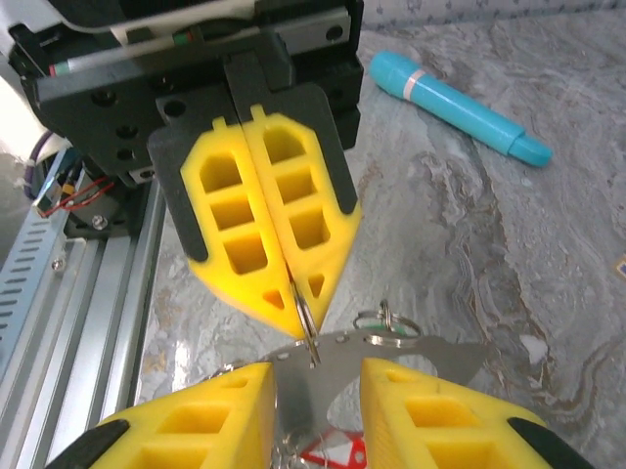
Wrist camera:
Prompt: Tell me how far it is between the point at column 120, row 246 and the red tag at column 337, row 454. (in cm)
Response: About 25.9 centimeters.

Prompt: how about the point at column 378, row 137, is it farther than 20 centimeters from the camera
(Y/N)
Response: Y.

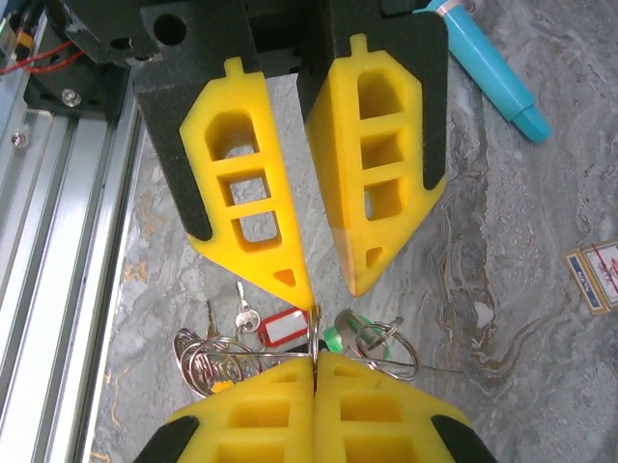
Prompt: Tell me how far it is between the point at column 220, row 313 and the keys at column 279, row 330. (in cm)
Response: About 4.5 centimeters.

Prompt: how about the point at column 322, row 30, is it farther than 6.3 centimeters from the camera
(Y/N)
Response: Y.

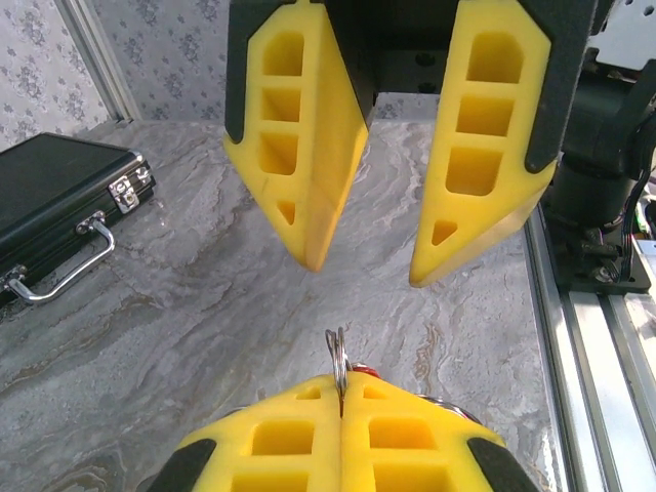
Prompt: Tell me how far it is between the point at column 352, row 18 and the point at column 537, row 350. (in cm)
Response: About 27.8 centimeters.

Prompt: how about the point at column 450, row 36, is it farther than 30 centimeters from the camera
(Y/N)
Response: N.

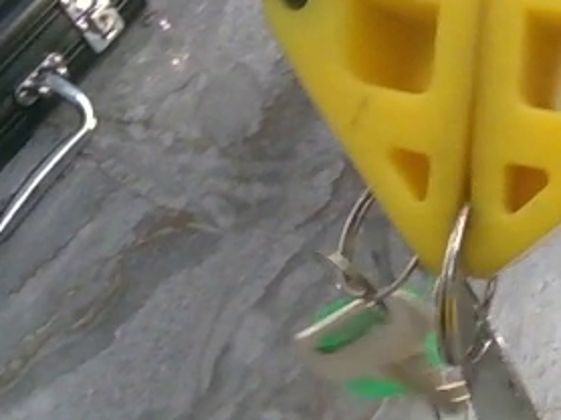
Prompt: Tell me how far it is between the point at column 79, row 334 and the point at column 172, row 158. (in cm)
Response: About 10.1 centimeters.

Prompt: how about the point at column 229, row 283, is it farther than 20 centimeters from the camera
(Y/N)
Response: Y.

